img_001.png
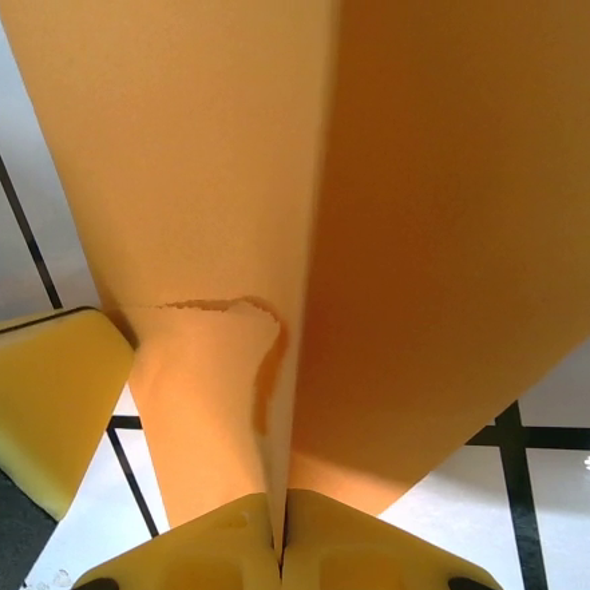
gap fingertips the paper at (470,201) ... 6.1 centimeters
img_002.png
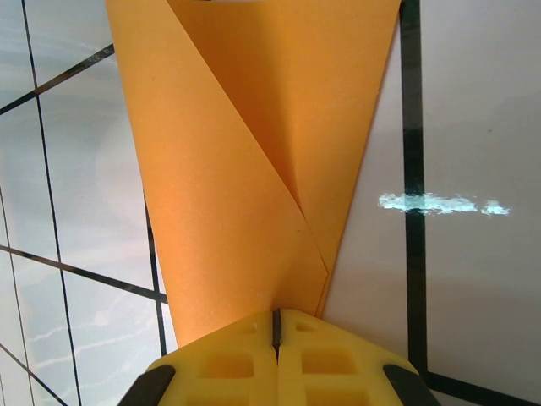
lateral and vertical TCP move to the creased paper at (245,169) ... Left by 0.8 centimeters / up by 4.3 centimeters
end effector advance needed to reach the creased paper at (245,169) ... 1.3 centimeters
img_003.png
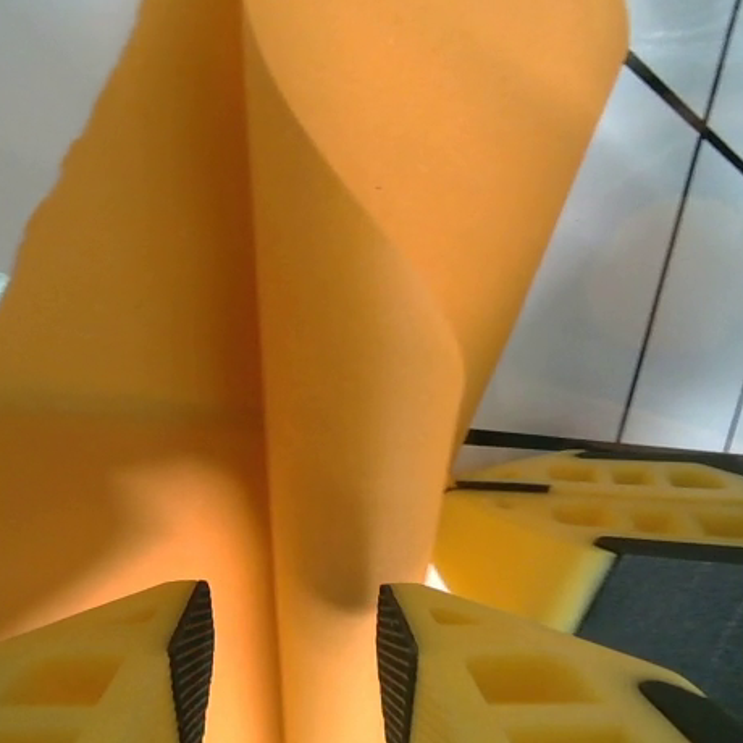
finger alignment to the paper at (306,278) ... Right by 0.2 centimeters / up by 4.0 centimeters
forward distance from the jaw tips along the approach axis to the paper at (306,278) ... 3.3 centimeters
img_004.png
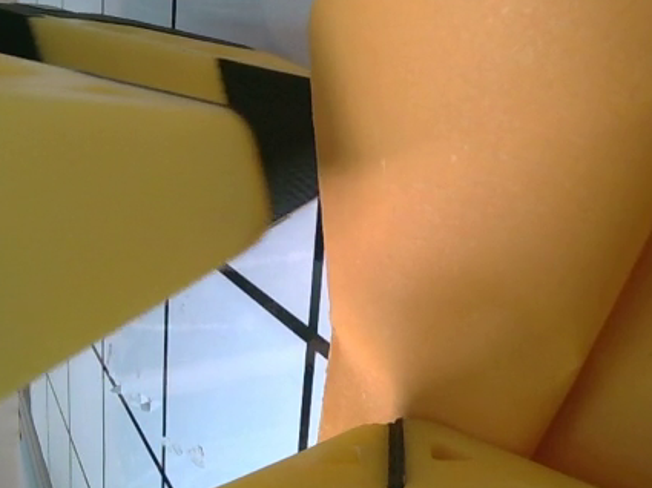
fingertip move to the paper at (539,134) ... Right by 1.7 centimeters / up by 4.9 centimeters / forward by 0.6 centimeters
